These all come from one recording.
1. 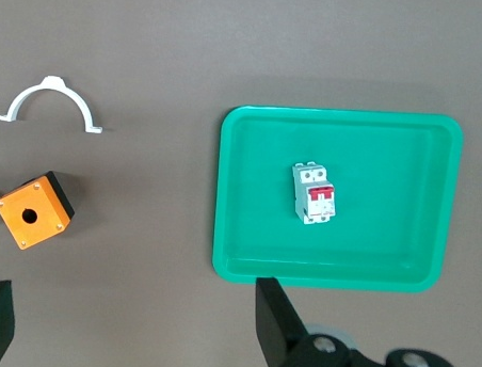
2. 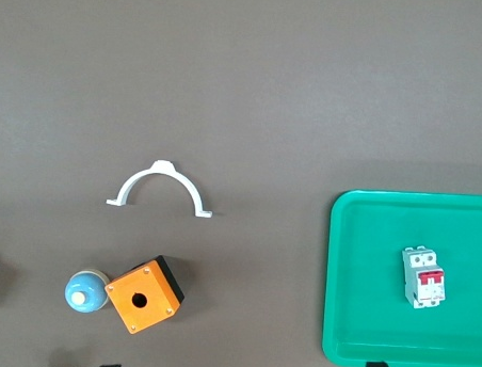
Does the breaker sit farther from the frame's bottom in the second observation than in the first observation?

No

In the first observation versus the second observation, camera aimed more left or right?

Right

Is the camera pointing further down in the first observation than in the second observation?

Yes

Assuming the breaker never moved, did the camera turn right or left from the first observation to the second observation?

Left

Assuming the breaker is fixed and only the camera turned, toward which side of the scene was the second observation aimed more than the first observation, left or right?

Left

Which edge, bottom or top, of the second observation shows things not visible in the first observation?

Top

